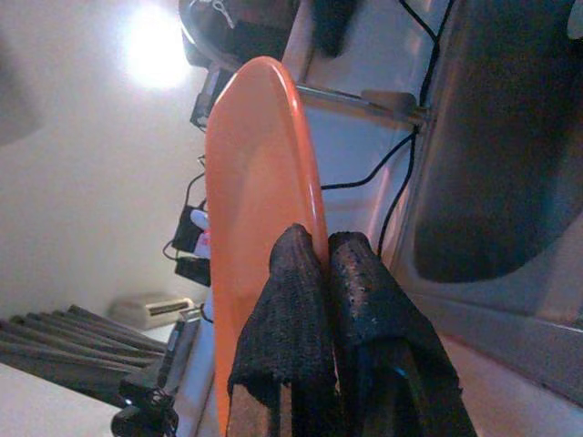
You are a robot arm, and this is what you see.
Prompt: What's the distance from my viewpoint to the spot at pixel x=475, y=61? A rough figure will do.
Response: about 468 mm

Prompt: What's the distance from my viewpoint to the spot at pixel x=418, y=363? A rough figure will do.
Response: about 62 mm

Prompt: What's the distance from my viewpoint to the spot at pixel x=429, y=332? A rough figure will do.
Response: about 64 mm

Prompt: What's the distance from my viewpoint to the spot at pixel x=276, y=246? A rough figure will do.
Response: about 93 mm

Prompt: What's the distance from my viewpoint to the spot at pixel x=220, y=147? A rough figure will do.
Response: about 227 mm

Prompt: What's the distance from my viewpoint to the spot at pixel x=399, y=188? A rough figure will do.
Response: about 550 mm

